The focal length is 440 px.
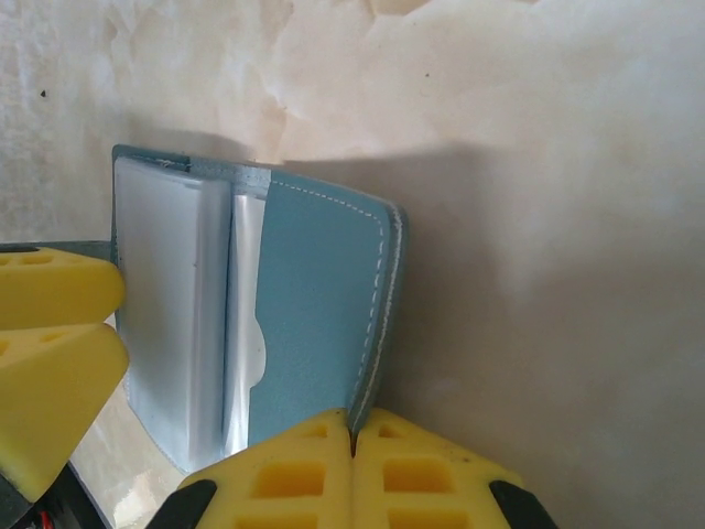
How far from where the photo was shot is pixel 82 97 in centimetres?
19.8

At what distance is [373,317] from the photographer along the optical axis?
0.287ft

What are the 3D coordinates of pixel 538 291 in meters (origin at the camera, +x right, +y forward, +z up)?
(0.033, 0.077, -0.004)

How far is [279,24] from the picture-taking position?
0.111 meters

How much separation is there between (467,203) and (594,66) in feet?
0.098

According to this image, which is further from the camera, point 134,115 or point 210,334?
point 134,115

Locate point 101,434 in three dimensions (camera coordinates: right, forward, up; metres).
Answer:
(-0.140, 0.239, -0.092)

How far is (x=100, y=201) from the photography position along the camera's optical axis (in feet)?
0.652

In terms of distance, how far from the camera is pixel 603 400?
2.86 inches

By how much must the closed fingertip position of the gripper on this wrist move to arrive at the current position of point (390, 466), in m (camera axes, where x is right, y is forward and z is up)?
(0.006, -0.023, 0.003)

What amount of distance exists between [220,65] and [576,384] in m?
0.125

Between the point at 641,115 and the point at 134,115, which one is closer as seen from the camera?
the point at 641,115

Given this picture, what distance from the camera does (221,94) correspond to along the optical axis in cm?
13.0

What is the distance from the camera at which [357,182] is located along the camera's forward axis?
101 millimetres

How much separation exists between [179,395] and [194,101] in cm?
9.4

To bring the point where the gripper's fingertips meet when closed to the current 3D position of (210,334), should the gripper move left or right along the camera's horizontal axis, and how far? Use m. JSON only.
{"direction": "left", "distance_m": 0.043}

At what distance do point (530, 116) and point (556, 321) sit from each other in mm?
36

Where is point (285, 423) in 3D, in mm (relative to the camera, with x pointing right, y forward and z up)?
(-17, 112, -40)

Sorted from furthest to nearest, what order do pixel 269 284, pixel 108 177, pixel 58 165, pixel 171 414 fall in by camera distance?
pixel 58 165, pixel 108 177, pixel 171 414, pixel 269 284

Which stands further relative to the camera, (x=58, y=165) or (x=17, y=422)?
(x=58, y=165)

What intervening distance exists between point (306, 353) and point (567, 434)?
0.057m

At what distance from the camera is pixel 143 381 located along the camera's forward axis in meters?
0.156

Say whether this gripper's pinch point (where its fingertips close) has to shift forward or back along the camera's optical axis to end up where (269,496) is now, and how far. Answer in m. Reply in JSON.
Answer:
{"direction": "back", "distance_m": 0.023}

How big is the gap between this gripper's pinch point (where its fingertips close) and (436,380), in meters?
0.021

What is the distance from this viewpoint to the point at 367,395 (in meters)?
0.090

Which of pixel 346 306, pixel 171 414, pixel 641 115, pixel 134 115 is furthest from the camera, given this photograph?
pixel 134 115

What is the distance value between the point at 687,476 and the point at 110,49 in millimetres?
220
